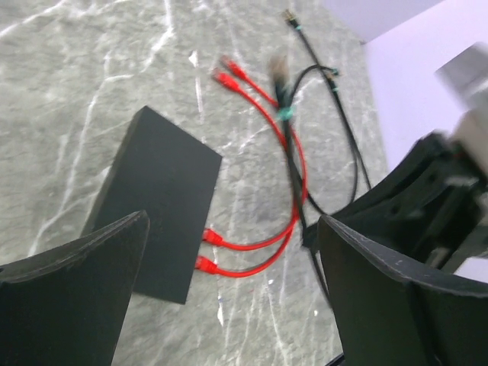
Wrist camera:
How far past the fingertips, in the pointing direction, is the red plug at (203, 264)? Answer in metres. 0.045 m
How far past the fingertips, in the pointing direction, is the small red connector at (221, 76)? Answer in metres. 0.269 m
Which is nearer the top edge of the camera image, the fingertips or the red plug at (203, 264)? The fingertips
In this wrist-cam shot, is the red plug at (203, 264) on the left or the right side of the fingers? Left
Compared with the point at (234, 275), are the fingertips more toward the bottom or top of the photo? Top
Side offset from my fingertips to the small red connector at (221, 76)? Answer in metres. Left by 0.025 m
